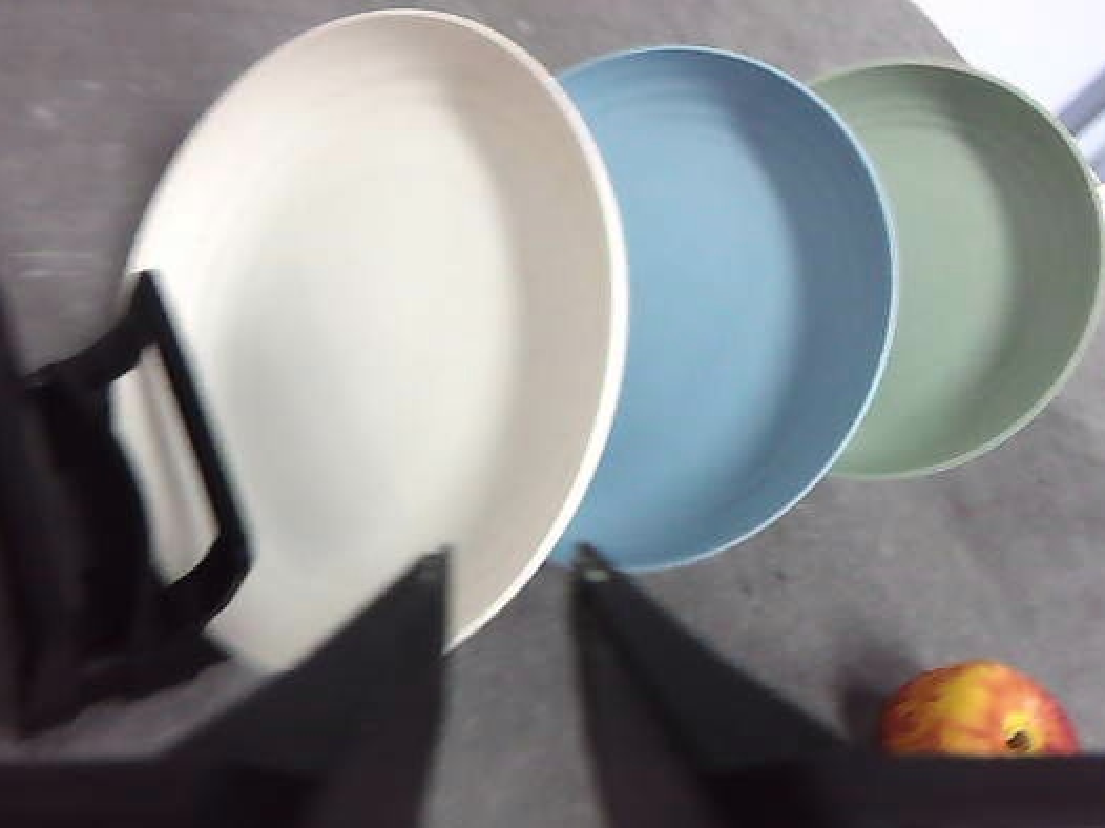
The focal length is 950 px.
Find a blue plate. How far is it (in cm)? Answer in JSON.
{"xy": [755, 213], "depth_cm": 36.6}
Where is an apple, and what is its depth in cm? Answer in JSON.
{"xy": [973, 709], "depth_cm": 38.3}
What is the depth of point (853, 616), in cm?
46.8
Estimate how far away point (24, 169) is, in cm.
41.2
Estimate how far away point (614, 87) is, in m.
0.386
